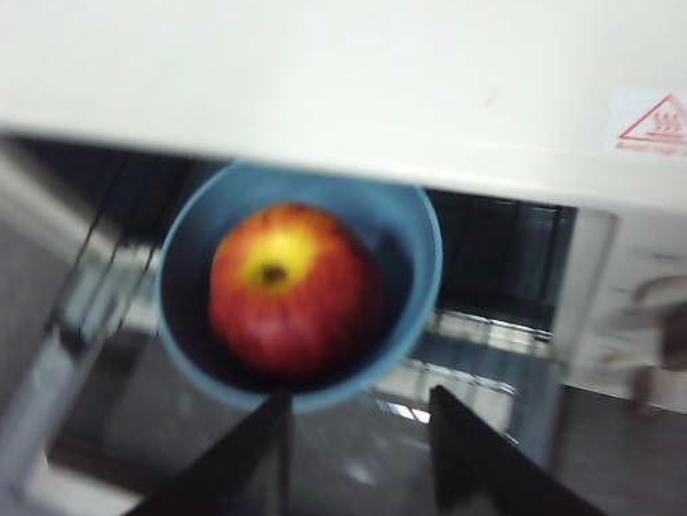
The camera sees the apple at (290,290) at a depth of twenty-three centimetres.
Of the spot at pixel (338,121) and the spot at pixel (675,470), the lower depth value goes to the spot at pixel (338,121).
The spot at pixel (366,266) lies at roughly twenty-four centimetres from the camera.
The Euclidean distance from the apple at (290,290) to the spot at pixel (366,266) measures three centimetres.
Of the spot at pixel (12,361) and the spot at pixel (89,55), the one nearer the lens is the spot at pixel (89,55).
